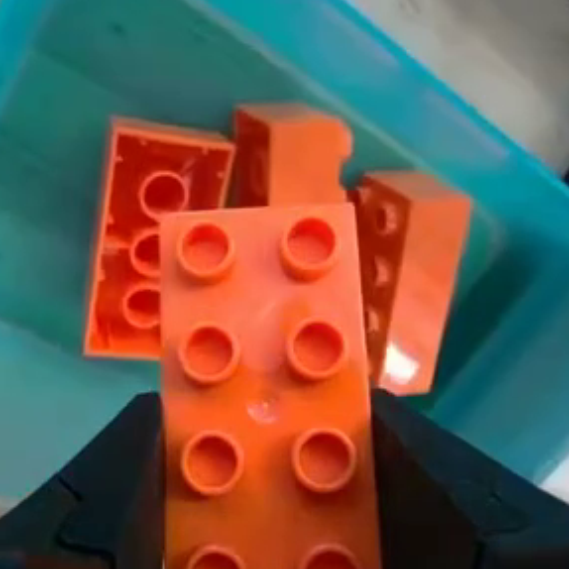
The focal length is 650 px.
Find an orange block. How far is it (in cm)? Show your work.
Pixel: (274, 558)
Edge pixels: (165, 420), (369, 415)
Apparent span = √((369 − 165)² + (420 − 415)²) = 204 px
Real span ≈ 3.0 cm
Distance from the camera = focal length × real span ÷ apparent span = 650 × 3.0 ÷ 204 = 9.6 cm
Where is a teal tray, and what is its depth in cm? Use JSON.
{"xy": [133, 34], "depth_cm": 17.3}
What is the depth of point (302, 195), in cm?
16.5
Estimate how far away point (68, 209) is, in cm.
19.1
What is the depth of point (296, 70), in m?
0.186
